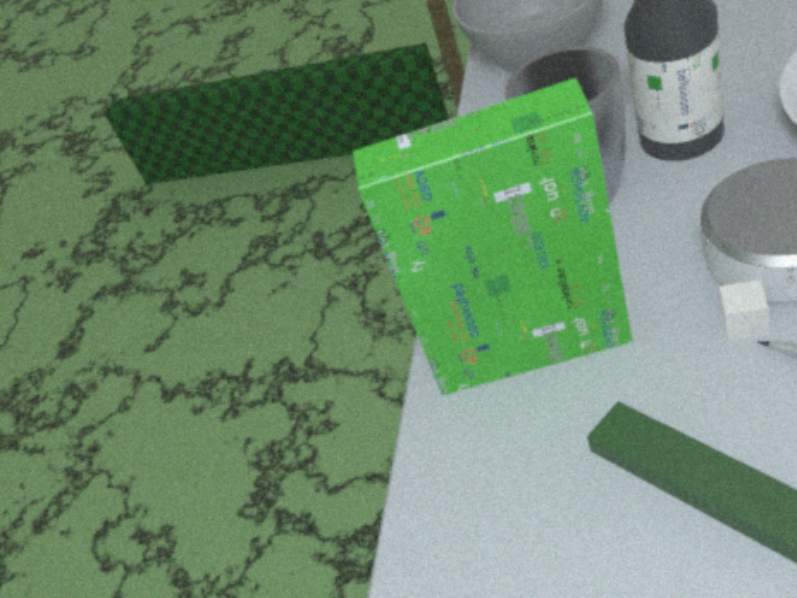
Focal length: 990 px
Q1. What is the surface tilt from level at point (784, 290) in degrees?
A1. About 90 degrees.

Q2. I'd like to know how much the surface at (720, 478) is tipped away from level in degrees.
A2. About 0 degrees.

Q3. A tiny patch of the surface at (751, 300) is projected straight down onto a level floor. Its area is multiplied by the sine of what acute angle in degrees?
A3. About 89 degrees.

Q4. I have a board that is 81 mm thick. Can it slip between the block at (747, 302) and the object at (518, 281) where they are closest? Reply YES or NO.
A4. NO.

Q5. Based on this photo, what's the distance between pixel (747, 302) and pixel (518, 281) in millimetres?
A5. About 121 mm.

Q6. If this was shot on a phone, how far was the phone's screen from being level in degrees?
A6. About 47 degrees.

